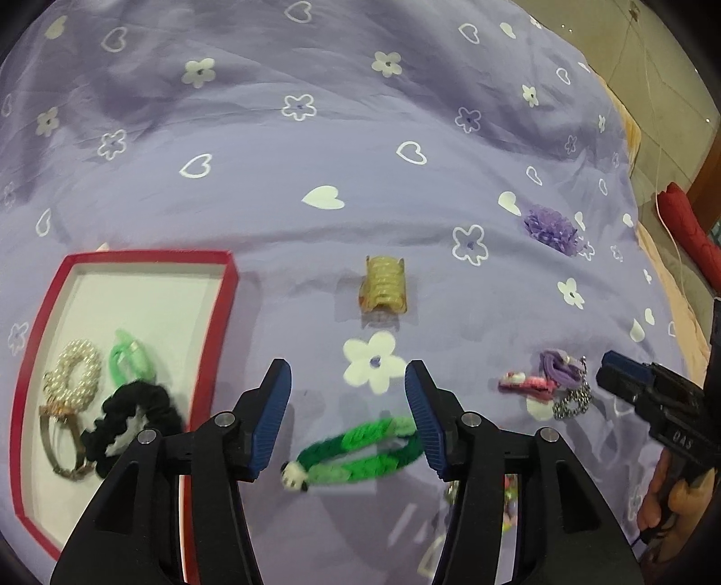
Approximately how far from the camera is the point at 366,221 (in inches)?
9.12

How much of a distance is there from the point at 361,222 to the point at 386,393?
0.140 meters

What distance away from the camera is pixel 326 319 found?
0.191 metres

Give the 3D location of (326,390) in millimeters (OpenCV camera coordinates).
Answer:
(-13, 59, 166)

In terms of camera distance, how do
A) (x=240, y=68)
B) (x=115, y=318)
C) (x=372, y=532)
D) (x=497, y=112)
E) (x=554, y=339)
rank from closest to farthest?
(x=372, y=532), (x=115, y=318), (x=554, y=339), (x=240, y=68), (x=497, y=112)

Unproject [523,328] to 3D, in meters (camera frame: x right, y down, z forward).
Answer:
(0.153, 0.028, 0.206)

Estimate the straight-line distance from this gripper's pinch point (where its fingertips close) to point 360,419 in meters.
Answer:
0.050

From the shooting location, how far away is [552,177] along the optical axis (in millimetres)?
366

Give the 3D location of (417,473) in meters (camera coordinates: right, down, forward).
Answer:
(0.042, 0.109, 0.142)

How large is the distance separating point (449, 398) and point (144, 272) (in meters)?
0.246

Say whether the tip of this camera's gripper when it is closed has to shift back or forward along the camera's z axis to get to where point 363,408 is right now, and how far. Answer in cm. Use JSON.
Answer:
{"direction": "forward", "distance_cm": 3.2}

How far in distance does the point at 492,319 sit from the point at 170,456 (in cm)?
22.8

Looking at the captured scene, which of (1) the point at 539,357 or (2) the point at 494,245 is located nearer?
(1) the point at 539,357

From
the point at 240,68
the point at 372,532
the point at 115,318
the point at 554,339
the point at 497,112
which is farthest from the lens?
the point at 497,112

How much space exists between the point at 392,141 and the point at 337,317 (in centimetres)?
23.6

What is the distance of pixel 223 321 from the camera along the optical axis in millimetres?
173

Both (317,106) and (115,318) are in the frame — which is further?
(317,106)

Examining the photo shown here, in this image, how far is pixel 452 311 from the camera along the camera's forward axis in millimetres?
205

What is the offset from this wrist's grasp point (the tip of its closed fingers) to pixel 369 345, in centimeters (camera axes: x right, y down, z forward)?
(1.5, -0.1, 5.4)

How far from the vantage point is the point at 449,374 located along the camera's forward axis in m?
0.179

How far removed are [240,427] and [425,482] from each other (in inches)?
5.04

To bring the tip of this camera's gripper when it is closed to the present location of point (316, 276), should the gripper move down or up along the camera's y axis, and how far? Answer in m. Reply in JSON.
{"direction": "up", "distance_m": 0.049}

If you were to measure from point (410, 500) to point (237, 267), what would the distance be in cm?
20.5

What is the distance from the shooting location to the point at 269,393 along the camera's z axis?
0.300 feet

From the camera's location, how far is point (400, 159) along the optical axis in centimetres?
28.9

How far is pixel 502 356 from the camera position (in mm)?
191

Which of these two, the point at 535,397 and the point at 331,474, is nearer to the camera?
the point at 331,474
